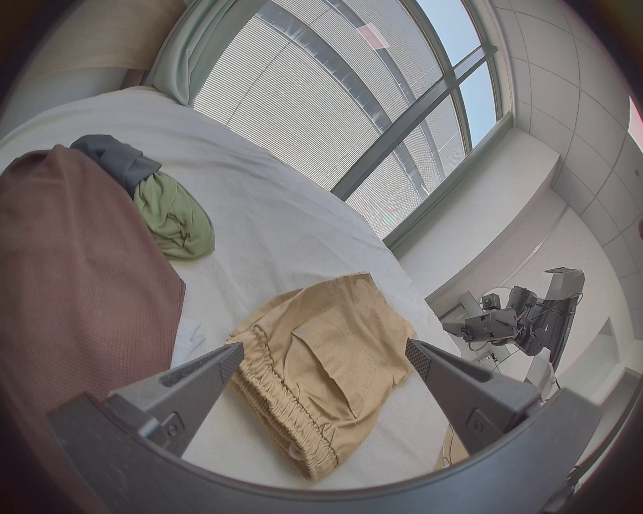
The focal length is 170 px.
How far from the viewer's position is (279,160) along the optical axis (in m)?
0.956

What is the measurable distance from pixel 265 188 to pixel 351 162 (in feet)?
3.878

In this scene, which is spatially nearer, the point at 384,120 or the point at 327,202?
the point at 327,202

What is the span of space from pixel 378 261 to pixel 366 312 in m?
0.502

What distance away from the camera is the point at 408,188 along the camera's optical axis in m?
1.702

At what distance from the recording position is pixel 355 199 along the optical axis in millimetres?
1597

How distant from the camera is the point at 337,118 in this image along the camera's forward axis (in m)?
1.048

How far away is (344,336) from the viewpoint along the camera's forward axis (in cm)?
25.9

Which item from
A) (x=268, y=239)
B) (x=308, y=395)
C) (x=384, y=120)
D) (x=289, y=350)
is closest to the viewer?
(x=308, y=395)

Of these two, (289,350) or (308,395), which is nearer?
(308,395)

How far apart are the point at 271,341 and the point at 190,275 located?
127 mm

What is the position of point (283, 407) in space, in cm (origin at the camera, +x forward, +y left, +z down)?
(10.8, 2.9, 11.7)

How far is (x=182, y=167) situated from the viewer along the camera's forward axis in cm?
27.1

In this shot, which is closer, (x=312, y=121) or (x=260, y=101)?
(x=260, y=101)

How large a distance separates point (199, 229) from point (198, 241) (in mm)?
16

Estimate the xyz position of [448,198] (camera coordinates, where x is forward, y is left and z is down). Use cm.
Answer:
(175.3, -154.2, -71.0)

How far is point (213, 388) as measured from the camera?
0.056 metres

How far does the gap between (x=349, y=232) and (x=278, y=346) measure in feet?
2.394

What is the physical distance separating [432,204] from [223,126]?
6.941 ft

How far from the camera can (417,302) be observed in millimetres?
829

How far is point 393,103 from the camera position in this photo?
1.068 metres

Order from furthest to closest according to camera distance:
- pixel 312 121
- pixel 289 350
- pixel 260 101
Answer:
pixel 312 121 > pixel 260 101 > pixel 289 350

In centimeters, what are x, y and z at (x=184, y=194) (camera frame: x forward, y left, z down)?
(19.8, 19.4, -9.0)
